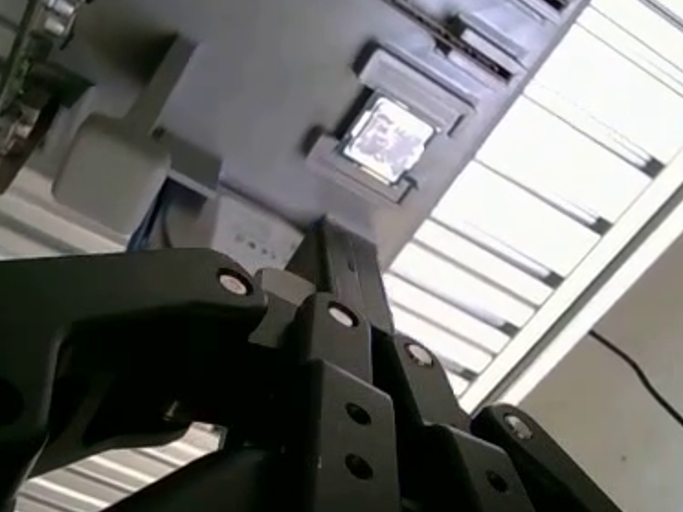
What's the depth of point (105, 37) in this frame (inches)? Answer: It's 13.0 inches away.
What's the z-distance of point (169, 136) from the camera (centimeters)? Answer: It's 34.9 centimeters away.
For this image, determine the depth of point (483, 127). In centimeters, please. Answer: The depth is 36.1 centimeters.
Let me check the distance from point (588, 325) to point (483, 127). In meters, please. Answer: Roughly 0.146 meters in a straight line.
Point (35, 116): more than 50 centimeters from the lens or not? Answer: no
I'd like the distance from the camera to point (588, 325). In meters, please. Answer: Looks like 0.431 meters.
